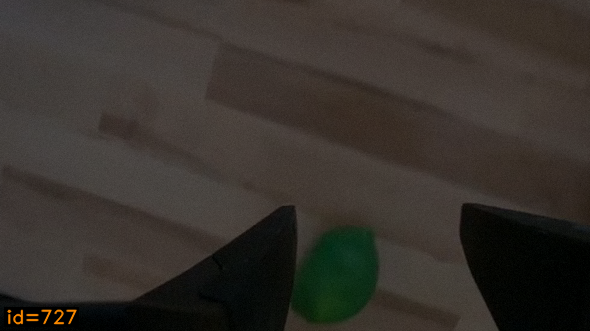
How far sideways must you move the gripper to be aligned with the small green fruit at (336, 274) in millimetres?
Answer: 16 millimetres left
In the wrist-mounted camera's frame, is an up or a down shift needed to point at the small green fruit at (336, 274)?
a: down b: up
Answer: a
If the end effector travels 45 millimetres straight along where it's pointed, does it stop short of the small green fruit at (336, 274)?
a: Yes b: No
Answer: a
